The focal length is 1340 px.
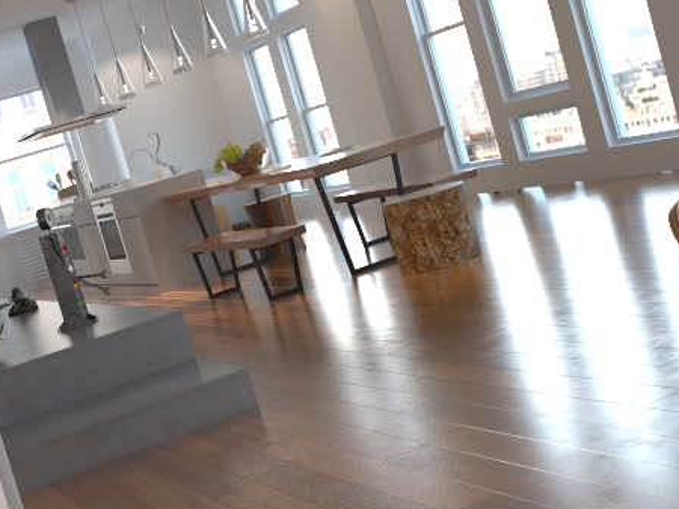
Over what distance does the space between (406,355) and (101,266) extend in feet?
22.4

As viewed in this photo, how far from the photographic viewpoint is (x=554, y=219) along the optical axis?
7964 millimetres

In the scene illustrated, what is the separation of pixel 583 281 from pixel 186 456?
2.03m

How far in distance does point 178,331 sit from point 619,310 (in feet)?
5.79

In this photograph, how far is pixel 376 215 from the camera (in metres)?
11.6

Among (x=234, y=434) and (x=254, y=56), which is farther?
(x=254, y=56)

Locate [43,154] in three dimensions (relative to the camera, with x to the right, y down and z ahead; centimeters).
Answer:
(-334, -112, 1483)

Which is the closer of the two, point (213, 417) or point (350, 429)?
point (350, 429)

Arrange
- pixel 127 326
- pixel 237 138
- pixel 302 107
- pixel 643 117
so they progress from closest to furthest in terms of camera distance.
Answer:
pixel 127 326 < pixel 643 117 < pixel 302 107 < pixel 237 138

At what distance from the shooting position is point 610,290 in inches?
212

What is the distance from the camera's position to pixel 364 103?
466 inches

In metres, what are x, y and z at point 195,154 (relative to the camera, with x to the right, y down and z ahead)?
(-1.62, -1.12, 14.92)

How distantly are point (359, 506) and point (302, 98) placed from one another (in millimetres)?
10230

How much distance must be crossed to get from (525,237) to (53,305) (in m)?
2.66

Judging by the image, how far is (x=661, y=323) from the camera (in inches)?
180

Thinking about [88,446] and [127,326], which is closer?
[88,446]

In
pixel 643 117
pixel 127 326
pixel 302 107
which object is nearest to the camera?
pixel 127 326

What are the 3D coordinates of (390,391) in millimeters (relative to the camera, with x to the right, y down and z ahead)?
(171, 474, 4664)

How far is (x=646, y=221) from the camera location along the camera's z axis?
6910mm

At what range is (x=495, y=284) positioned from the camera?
20.6 ft

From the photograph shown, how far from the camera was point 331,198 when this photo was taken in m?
13.3

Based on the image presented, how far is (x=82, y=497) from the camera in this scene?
14.3ft

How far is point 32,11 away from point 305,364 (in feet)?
22.3
